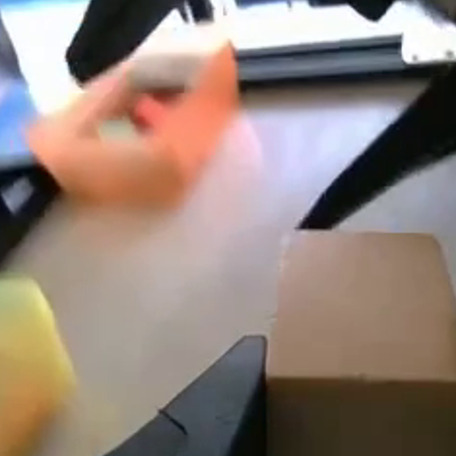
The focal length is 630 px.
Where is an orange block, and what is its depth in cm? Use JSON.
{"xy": [136, 171], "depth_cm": 48.0}
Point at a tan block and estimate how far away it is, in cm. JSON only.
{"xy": [369, 365], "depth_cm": 8.7}
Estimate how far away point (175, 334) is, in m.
0.392
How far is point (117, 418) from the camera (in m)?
0.353
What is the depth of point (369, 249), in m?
0.113
